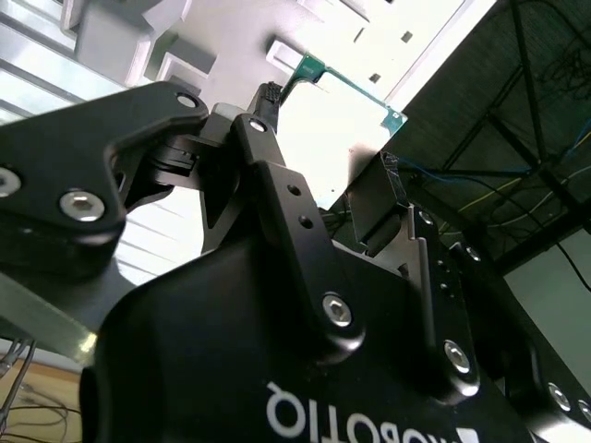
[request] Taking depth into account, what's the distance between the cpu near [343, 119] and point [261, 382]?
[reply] 11 cm
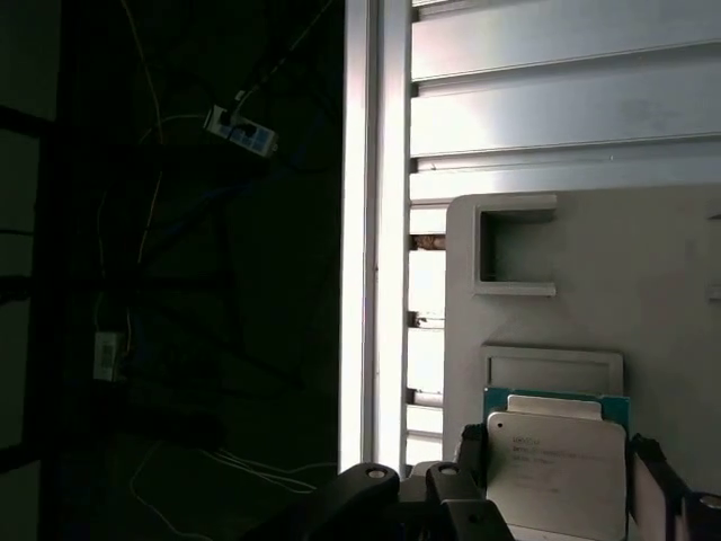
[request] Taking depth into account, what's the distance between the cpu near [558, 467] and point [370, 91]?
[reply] 18 cm
